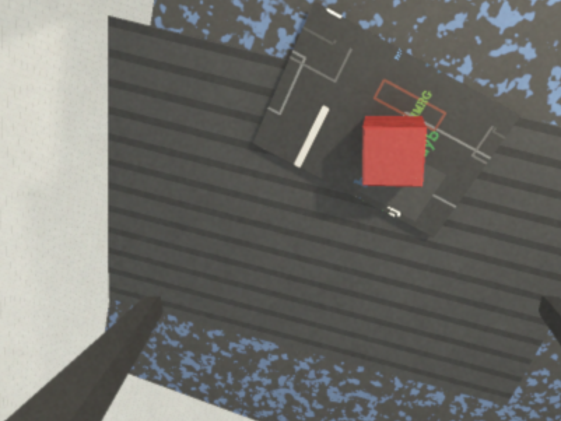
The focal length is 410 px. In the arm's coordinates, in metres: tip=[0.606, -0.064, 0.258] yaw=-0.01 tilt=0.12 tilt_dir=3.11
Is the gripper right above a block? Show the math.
Block: pixel (393, 151)
Where the gripper would land: (370, 142)
Gap right in the image ≈ 0.016 m
Gap up in the image ≈ -0.006 m
Image right, in the arm's axes = (cos(yaw), sin(yaw)) = (cos(-0.01), sin(-0.01)) = (1.000, -0.010)
Image up, in the arm's axes = (-sin(yaw), cos(yaw)) = (0.010, 1.000)
Move = gap right × image right + gap up × image up = 0.016 × (1.000, -0.010) + (-0.006) × (0.010, 1.000) = (0.016, -0.006) m
Target = tip + move = (0.606, -0.064) + (0.016, -0.006) = (0.622, -0.070) m
Length of the move = √(0.016² + (-0.006)²) = 0.017 m
Lined up (within 0.02 m)? 0.017 < 0.02, so yes
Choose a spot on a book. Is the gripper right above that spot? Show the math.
Book: pixel (378, 83)
Where the gripper would land: (370, 142)
Gap right in the image ≈ 0.004 m
Gap up in the image ≈ 0.035 m
Image right, in the arm's axes = (cos(yaw), sin(yaw)) = (cos(-0.01), sin(-0.01)) = (1.000, -0.010)
Image up, in the arm's axes = (-sin(yaw), cos(yaw)) = (0.010, 1.000)
Move = gap right × image right + gap up × image up = 0.004 × (1.000, -0.010) + 0.035 × (0.010, 1.000) = (0.004, 0.035) m
Target = tip + move = (0.606, -0.064) + (0.004, 0.035) = (0.610, -0.029) m
Length of the move = √(0.004² + 0.035²) = 0.035 m
Lined up (within 0.02 m)? 0.035 ≥ 0.02, so no
